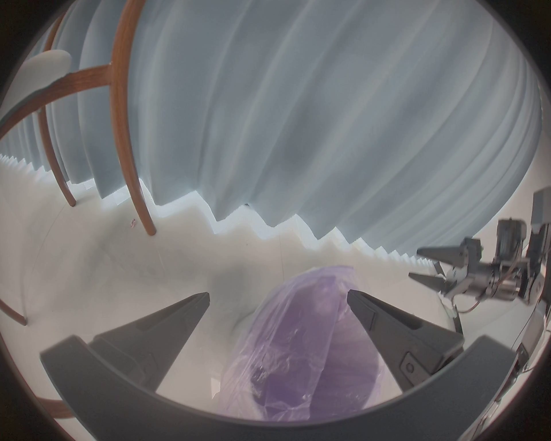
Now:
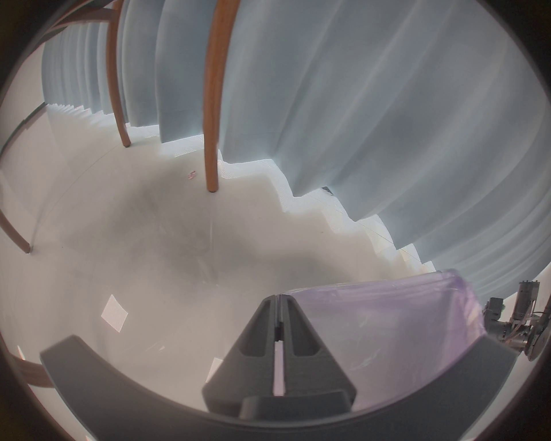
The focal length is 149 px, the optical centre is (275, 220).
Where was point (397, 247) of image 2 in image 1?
[318, 238]
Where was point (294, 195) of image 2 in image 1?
[217, 220]
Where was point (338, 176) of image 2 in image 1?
[253, 194]
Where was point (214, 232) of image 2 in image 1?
[162, 267]
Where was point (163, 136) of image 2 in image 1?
[101, 193]
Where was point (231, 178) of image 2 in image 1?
[167, 216]
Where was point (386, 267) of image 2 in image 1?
[312, 256]
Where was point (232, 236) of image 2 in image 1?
[176, 266]
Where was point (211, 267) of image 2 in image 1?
[166, 293]
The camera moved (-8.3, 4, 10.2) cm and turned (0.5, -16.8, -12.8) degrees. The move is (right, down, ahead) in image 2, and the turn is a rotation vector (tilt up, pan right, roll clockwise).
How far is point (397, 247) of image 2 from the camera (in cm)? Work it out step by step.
Same point in image 1: (318, 238)
Lens distortion: too large to triangulate
Estimated depth ~ 39.0 cm
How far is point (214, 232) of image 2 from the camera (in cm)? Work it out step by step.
Same point in image 1: (162, 267)
Lens distortion: too large to triangulate
Estimated depth ~ 27.5 cm
